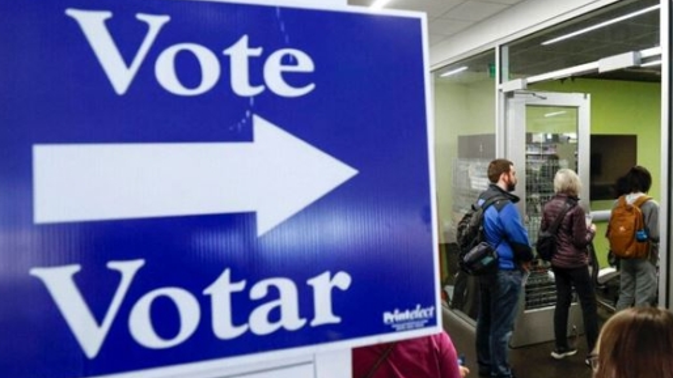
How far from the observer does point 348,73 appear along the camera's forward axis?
29.9 inches

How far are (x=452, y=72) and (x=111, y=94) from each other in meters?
5.57

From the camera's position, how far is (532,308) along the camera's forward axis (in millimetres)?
4307

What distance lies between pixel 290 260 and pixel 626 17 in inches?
154

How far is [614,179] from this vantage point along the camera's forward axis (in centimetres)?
653

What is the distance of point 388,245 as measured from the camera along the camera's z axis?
2.54 feet

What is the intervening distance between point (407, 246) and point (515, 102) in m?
3.83

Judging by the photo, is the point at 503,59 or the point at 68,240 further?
the point at 503,59

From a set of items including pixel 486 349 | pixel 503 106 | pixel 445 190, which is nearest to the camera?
pixel 486 349

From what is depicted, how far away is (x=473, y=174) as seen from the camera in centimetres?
501

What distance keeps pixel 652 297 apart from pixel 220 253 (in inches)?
149

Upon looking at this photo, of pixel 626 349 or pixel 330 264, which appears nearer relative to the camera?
pixel 330 264

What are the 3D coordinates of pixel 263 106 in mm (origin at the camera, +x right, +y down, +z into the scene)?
(-105, -123, 730)

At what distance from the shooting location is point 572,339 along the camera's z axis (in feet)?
13.8

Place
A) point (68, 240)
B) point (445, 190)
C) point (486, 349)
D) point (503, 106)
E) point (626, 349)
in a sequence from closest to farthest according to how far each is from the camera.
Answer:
point (68, 240) < point (626, 349) < point (486, 349) < point (503, 106) < point (445, 190)

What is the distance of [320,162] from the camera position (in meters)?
0.75

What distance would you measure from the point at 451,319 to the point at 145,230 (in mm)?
4684

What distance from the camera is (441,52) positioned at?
5.51m

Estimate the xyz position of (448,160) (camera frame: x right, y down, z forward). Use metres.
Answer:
(1.55, -0.40, 6.51)

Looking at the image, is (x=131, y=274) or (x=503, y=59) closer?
(x=131, y=274)

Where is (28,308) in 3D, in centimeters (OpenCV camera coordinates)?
(-38, 15, 66)

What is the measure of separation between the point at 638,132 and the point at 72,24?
8.02 metres

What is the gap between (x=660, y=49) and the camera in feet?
8.33
